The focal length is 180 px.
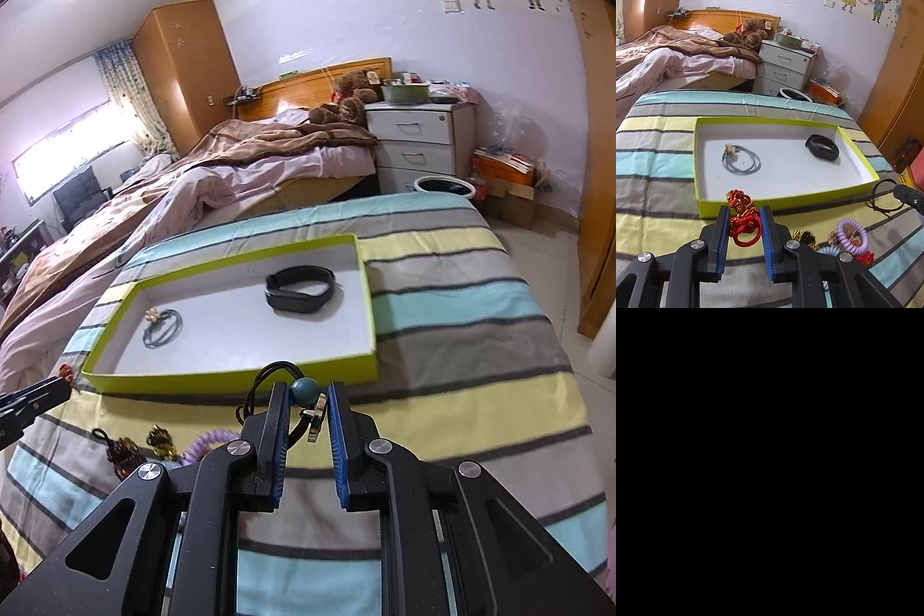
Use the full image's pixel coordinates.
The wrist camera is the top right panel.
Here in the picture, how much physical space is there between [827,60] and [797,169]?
1.586m

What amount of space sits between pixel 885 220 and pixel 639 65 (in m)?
0.870

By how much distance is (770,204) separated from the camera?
182 mm

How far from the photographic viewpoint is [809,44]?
4.226ft

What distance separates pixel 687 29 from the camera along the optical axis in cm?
158.8

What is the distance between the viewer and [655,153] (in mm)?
211

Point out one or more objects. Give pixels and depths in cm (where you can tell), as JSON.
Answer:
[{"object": "blue coil tie", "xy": [829, 251]}, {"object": "striped table", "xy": [634, 165], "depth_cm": 18.1}, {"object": "white nightstand", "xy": [785, 65], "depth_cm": 120.5}, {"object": "black wristband", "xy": [823, 151], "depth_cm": 29.2}, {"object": "lime-green tray", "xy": [777, 202], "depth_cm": 18.2}, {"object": "purple coil hair tie", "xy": [852, 232]}]

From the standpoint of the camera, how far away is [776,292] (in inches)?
5.16

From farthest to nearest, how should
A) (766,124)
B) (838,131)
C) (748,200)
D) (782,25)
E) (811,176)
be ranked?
(782,25) → (838,131) → (766,124) → (811,176) → (748,200)

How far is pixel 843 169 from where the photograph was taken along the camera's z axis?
0.977ft

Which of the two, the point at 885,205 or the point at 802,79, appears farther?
the point at 802,79

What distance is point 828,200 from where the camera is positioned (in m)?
0.228

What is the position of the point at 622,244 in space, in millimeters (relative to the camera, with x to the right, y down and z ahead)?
(-143, 88, 109)

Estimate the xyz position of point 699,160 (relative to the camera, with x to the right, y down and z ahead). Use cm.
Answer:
(-9.5, 0.8, 22.3)

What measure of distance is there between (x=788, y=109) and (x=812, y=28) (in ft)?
4.821

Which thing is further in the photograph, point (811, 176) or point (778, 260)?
point (811, 176)

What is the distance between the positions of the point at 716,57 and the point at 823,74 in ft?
3.351

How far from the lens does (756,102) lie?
39.9cm
